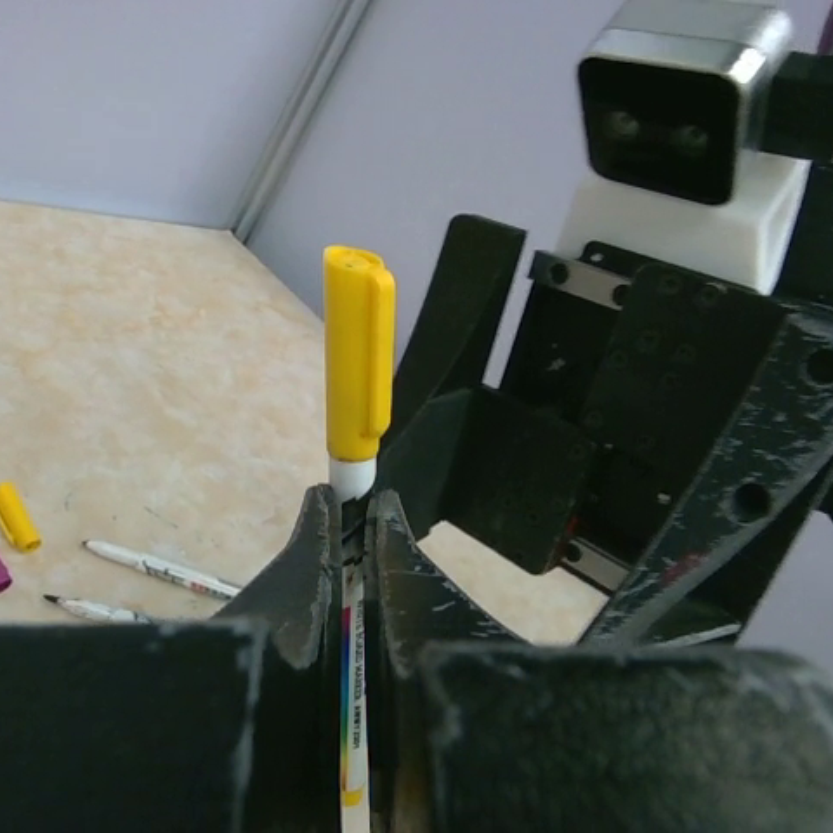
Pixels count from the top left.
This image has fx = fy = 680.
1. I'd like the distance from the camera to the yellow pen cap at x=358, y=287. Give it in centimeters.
Roughly 12.4cm.
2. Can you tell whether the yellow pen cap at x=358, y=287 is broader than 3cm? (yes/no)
no
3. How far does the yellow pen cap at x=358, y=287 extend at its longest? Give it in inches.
1.6in end to end.
